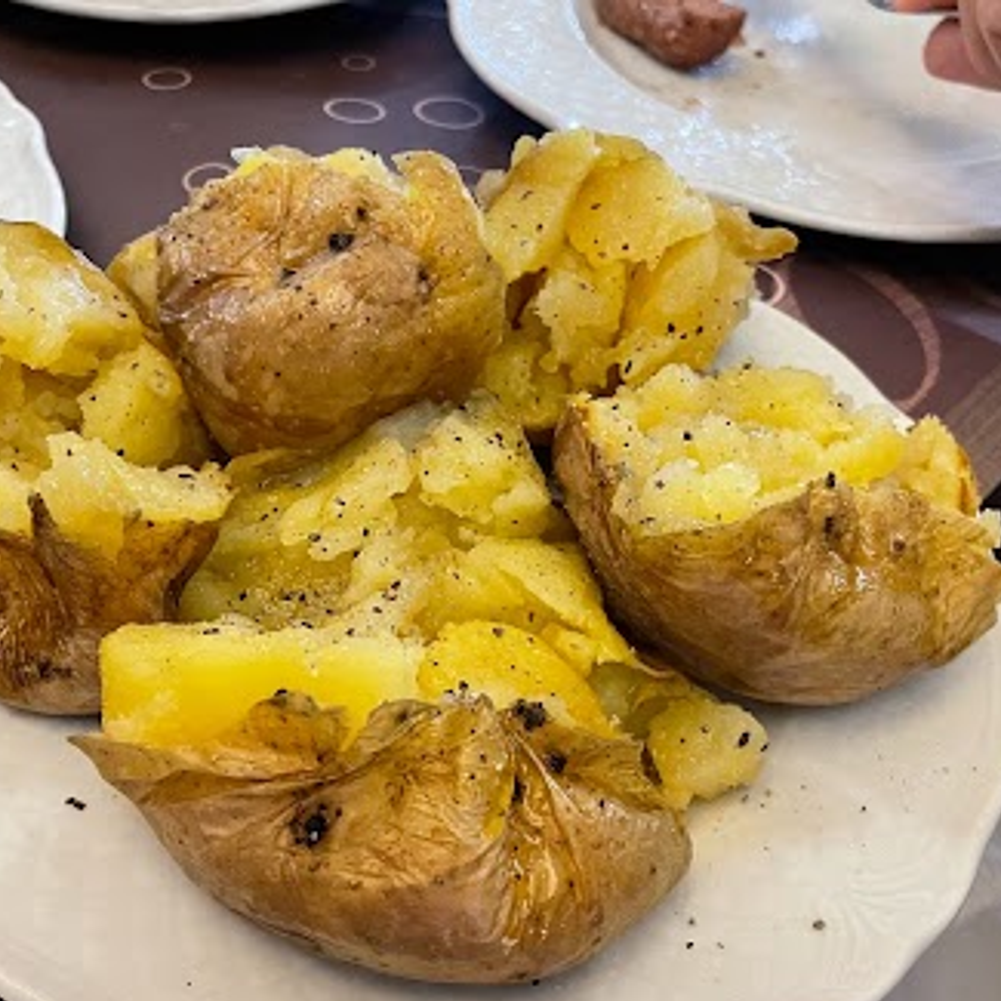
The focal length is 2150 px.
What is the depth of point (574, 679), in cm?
36.3
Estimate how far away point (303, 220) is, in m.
0.37
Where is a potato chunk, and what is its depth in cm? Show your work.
Position in the image: (35, 469)
Edge pixels: (4, 223), (60, 709)
Size in the image = √((60 − 4)² + (709 − 223)²) = 489 px
True size ≈ 8.4 cm
Depth = focal length × true size / size in the image = 2150 × 8.4 / 489 = 36.9 cm
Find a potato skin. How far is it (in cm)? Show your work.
Position in the image: (417, 839)
Edge pixels: (97, 765), (682, 863)
Size in the image = √((682 − 97)² + (863 − 765)²) = 593 px
True size ≈ 9.1 cm
Depth = focal length × true size / size in the image = 2150 × 9.1 / 593 = 33.0 cm
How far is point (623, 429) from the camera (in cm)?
38.0
